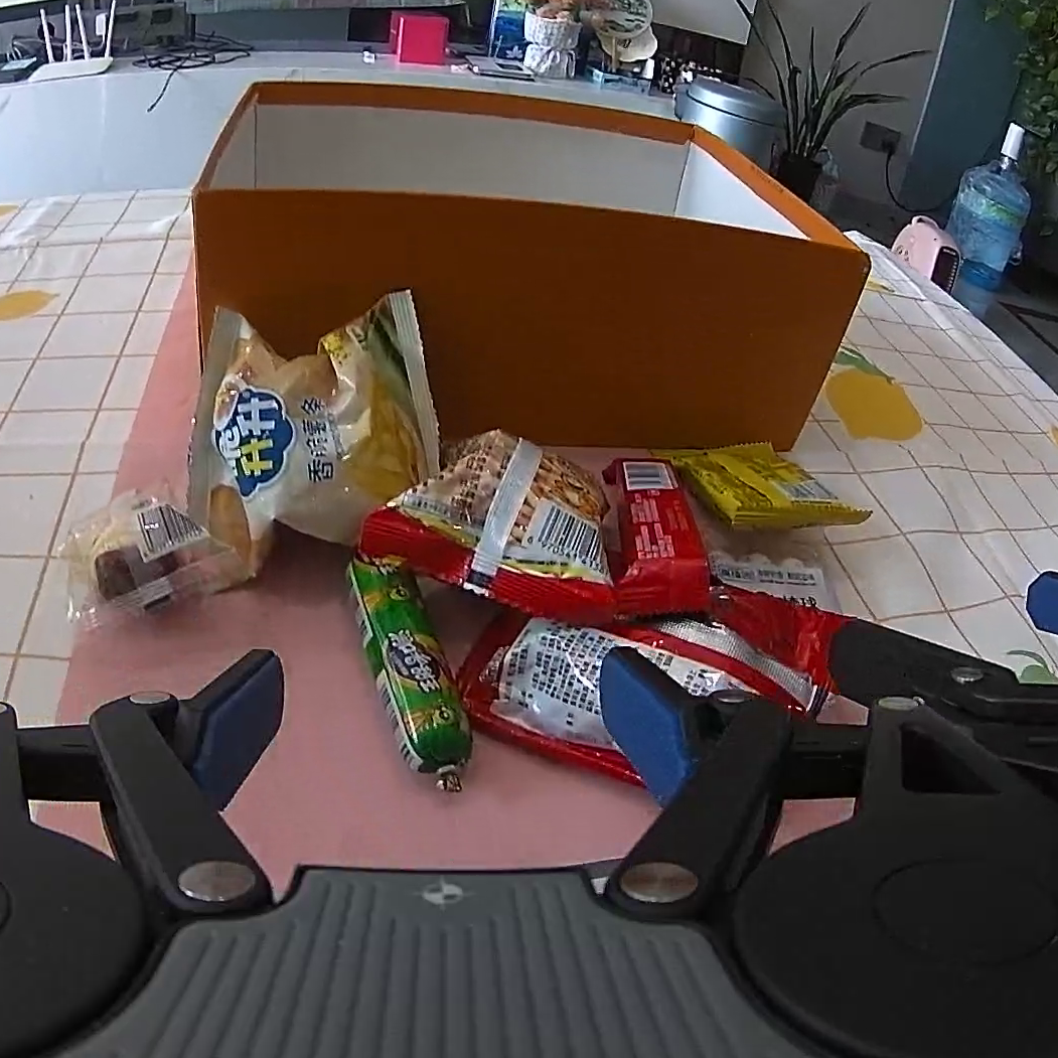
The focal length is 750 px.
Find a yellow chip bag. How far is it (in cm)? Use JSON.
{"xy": [312, 441], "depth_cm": 24.7}
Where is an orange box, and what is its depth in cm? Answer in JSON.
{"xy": [614, 282], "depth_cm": 28.9}
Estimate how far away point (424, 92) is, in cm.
41.7
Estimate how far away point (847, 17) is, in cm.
171.7
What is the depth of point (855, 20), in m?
1.620
